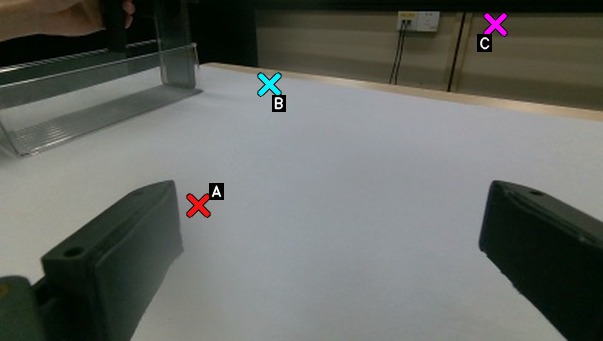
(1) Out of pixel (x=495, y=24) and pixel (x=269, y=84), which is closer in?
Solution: pixel (x=269, y=84)
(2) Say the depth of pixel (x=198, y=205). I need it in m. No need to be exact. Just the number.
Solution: 0.25
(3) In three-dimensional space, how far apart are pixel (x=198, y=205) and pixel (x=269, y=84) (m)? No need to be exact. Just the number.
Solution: 0.32
